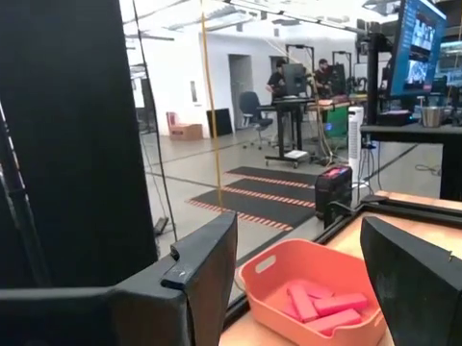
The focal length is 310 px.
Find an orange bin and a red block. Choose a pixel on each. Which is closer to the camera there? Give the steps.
Orange bin: pixel (296, 259), depth ≈ 54.1 cm
Red block: pixel (330, 306), depth ≈ 44.7 cm
Comparison: 44.7 < 54.1
Closer to the camera: red block
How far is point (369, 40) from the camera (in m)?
1.357
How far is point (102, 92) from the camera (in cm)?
128.9
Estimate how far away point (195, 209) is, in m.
3.279
